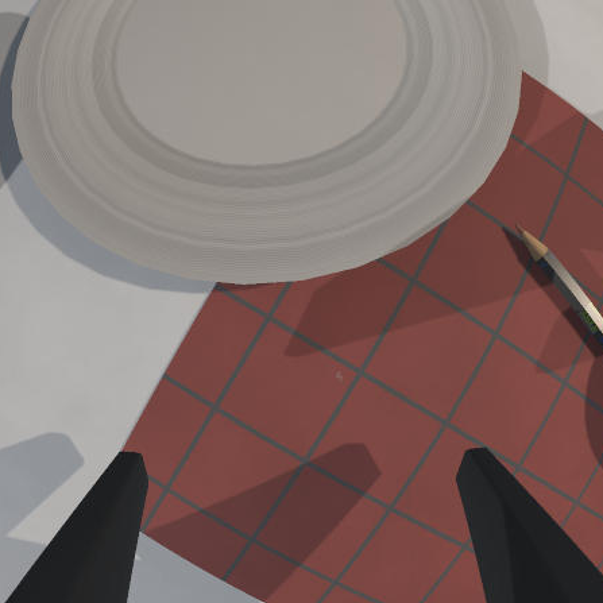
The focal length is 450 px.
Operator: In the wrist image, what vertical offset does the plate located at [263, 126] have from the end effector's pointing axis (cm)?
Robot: up by 9.3
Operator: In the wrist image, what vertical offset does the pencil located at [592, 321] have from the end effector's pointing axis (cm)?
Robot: up by 3.3
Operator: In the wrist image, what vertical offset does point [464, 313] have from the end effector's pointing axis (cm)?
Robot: up by 3.0
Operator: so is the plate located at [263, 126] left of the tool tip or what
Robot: Yes.
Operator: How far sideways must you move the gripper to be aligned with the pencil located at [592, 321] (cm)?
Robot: right by 11.9
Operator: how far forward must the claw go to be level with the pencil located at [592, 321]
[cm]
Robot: 3.8
